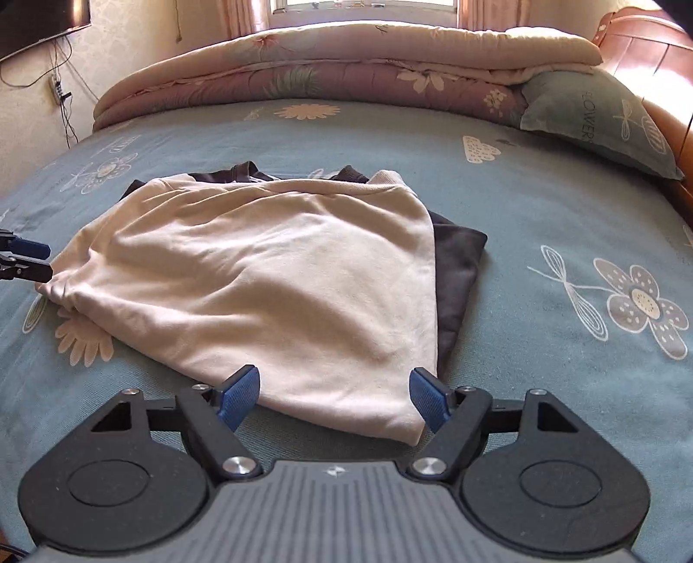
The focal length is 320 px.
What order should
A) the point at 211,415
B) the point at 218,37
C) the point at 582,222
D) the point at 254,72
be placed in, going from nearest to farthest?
the point at 211,415
the point at 582,222
the point at 254,72
the point at 218,37

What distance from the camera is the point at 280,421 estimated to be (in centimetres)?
16.2

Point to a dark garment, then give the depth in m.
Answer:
[459, 260], 0.266 m

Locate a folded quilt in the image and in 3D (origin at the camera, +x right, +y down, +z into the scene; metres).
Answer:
(346, 65), at (0.033, -0.657, 0.745)

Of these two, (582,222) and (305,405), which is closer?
(305,405)

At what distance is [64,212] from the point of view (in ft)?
1.43

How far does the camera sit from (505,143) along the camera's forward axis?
1.704 feet

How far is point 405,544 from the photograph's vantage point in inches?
1.46

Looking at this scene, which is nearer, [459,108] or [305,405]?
[305,405]

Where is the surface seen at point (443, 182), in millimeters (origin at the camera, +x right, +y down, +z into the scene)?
(146, -152, 395)

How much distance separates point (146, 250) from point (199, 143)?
17.94 inches

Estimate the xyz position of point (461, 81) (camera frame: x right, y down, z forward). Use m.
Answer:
(0.338, -0.576, 0.672)

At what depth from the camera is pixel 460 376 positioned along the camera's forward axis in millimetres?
208

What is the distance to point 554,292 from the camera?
0.840 ft

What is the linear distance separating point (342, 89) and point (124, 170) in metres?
0.62

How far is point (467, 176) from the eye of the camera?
0.41 metres

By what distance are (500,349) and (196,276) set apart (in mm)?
228

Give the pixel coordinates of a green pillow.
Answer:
(597, 117)

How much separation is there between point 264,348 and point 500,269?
0.758 ft

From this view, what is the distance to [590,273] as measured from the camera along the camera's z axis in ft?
0.89
